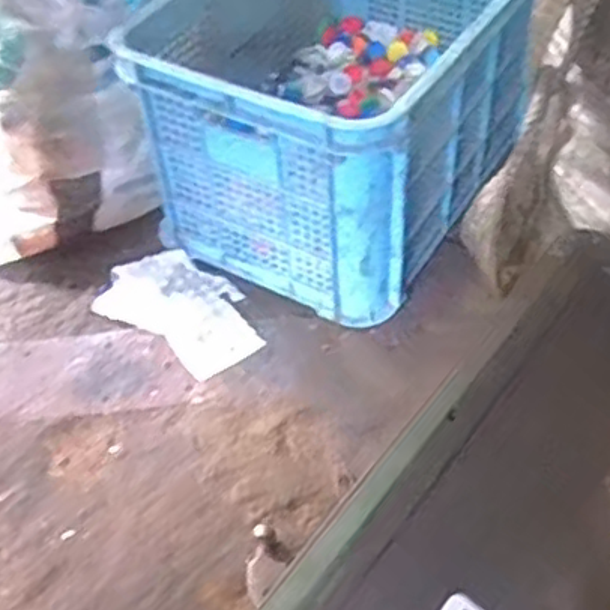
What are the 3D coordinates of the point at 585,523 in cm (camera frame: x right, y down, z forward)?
(11.1, 8.6, 33.3)

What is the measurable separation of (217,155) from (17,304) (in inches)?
12.97

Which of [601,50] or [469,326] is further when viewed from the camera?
[469,326]

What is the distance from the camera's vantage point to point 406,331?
3.448 feet

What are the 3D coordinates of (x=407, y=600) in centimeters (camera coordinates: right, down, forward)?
(3.7, 10.7, 31.0)

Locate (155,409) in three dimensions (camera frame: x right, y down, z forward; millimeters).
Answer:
(-167, 117, 967)

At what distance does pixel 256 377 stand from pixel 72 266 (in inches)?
12.04

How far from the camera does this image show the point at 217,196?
3.274 ft

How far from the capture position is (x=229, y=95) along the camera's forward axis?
0.840 metres

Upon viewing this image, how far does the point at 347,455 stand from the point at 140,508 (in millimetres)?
221

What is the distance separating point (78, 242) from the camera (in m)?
1.115

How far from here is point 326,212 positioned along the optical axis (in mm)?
911

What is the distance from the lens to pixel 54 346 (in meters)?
1.009

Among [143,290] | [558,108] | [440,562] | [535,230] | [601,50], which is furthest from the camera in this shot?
[143,290]

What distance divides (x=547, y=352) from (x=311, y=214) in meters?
0.579

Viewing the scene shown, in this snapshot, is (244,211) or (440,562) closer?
(440,562)

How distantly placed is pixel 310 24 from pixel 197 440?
0.677m

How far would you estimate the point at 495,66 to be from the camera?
1000mm

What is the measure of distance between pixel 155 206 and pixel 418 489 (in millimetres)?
832

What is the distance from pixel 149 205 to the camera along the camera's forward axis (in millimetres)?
1099

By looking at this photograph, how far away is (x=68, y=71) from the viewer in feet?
3.202

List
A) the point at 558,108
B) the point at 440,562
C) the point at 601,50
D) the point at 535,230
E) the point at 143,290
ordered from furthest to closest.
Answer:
the point at 143,290, the point at 535,230, the point at 558,108, the point at 601,50, the point at 440,562

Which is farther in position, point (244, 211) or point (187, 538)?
point (244, 211)
